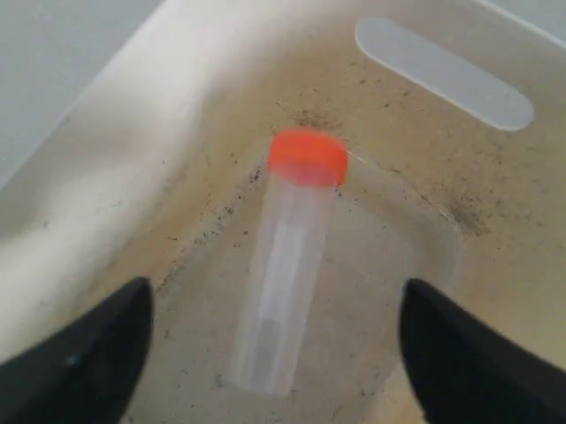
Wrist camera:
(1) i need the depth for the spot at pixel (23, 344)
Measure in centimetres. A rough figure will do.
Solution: 20 cm.
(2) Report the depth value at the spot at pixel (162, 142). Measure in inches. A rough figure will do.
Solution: 8 in.
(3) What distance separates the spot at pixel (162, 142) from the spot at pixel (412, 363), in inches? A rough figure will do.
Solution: 6 in.
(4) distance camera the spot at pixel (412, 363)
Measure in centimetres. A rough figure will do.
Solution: 11 cm.
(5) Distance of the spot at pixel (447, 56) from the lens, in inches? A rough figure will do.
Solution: 6 in.
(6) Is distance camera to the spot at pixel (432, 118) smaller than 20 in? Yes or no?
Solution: Yes.
